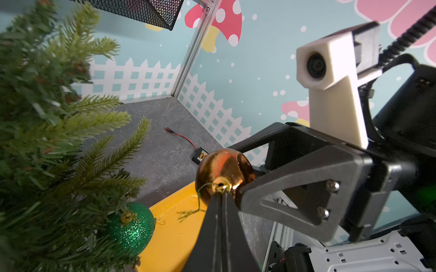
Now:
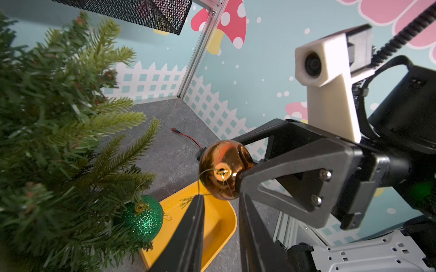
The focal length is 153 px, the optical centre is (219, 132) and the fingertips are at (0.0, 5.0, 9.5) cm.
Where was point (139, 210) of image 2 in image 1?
[126, 220]
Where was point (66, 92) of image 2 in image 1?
[24, 88]
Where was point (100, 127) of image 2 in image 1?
[75, 130]
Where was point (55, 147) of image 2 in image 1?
[21, 154]
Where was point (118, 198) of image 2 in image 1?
[100, 210]
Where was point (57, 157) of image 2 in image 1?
[26, 164]
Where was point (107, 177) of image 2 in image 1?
[91, 184]
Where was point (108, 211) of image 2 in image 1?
[90, 223]
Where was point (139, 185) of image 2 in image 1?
[124, 194]
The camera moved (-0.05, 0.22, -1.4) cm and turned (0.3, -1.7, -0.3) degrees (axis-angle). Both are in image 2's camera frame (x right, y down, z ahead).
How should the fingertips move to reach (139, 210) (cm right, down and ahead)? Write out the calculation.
In image 1: (126, 220)
Lens distortion: small
Without the rotation = (126, 220) rotated by (-0.3, 1.7, 0.3) degrees = (131, 219)
Disparity in y = 219 - 210 = 9 px, too small to triangulate
Depth by eye ~ 17.2 cm
Right of the camera ~ -9.1 cm
Down from the camera ~ 8.3 cm
From the fingertips = (right, down, depth) - fingertips = (-9.1, 8.3, 17.2) - (0.0, 5.0, 9.5) = (-9.1, 3.3, 7.7) cm
Between the fingers? no
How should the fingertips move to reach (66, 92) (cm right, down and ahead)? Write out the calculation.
In image 1: (24, 88)
Lens distortion: small
Without the rotation = (24, 88) rotated by (-0.3, 1.7, 0.3) degrees = (36, 89)
Disparity in x = 36 - 66 = -30 px
Pixels from centre = 36 - 219 = -183 px
Depth = (focal length * move right - pixels from centre * move ahead) / disparity = (153 * (-0.05) - (-183) * (-1.4)) / (-30) = (-7.65 - 256.2) / (-30) = -263.85 / (-30) = 8.8 cm
Right of the camera ~ -8.9 cm
Down from the camera ~ -2.1 cm
From the fingertips = (right, down, depth) - fingertips = (-8.9, -2.1, 8.8) - (0.0, 5.0, 9.5) = (-8.9, -7.1, -0.7) cm
Between the fingers? no
